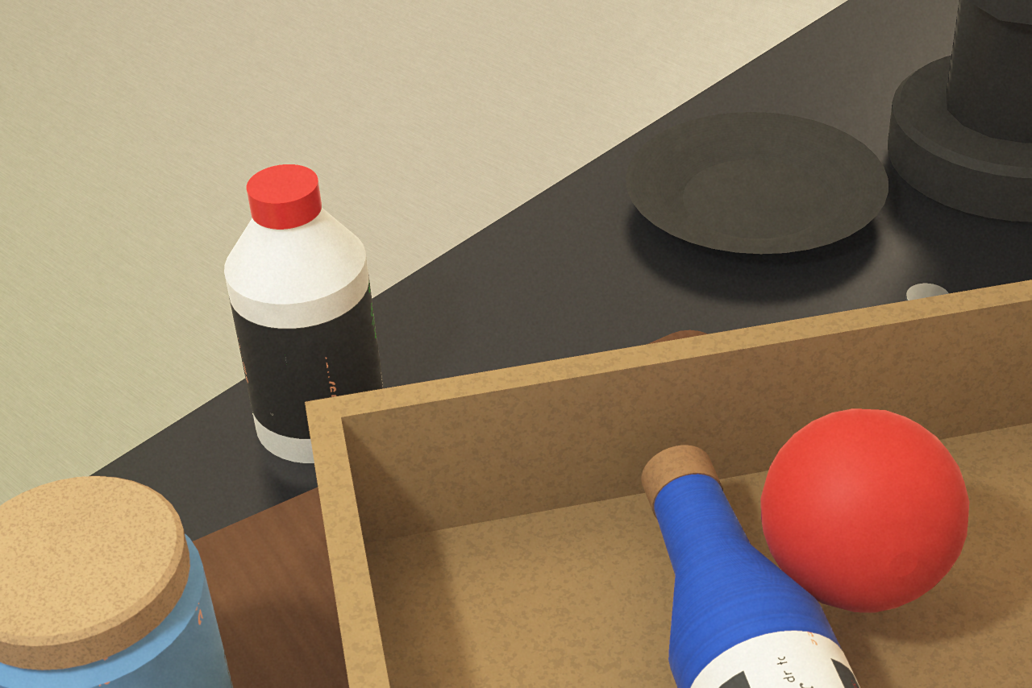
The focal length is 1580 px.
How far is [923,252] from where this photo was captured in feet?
2.697

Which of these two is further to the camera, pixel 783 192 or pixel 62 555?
pixel 783 192

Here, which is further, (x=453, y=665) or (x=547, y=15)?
(x=547, y=15)

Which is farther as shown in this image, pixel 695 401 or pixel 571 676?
pixel 695 401

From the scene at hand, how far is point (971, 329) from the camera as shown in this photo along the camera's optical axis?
66.8cm

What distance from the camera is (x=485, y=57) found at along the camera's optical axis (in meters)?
2.698

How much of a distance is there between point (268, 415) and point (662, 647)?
209mm

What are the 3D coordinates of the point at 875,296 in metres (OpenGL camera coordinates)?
(0.181, 0.024, -0.795)

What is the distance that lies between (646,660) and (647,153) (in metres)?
0.352

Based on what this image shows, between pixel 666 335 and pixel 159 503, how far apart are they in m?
0.330

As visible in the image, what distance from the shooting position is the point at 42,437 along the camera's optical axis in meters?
1.982

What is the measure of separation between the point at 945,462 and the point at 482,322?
28.7 cm

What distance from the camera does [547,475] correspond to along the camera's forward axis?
670mm

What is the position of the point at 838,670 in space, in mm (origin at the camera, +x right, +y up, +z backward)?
(110, -112, -540)

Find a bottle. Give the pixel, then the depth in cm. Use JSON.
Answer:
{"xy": [299, 308], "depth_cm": 66.3}

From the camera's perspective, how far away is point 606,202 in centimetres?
87.3

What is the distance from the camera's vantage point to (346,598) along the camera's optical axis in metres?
0.551

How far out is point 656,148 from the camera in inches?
34.87
